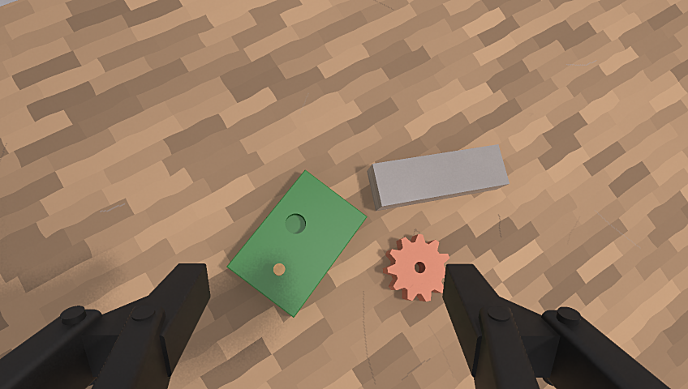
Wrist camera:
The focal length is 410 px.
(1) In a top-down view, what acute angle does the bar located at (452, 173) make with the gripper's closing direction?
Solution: 12°
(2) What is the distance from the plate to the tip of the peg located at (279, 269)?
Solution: 1.0 centimetres
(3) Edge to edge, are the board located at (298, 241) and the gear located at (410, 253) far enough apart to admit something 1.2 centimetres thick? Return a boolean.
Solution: true
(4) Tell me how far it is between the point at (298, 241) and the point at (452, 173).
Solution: 8.8 centimetres
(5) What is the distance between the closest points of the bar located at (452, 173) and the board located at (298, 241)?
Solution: 0.8 centimetres
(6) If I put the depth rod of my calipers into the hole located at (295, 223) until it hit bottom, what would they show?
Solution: 0.5 centimetres
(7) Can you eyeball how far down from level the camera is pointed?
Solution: 74°
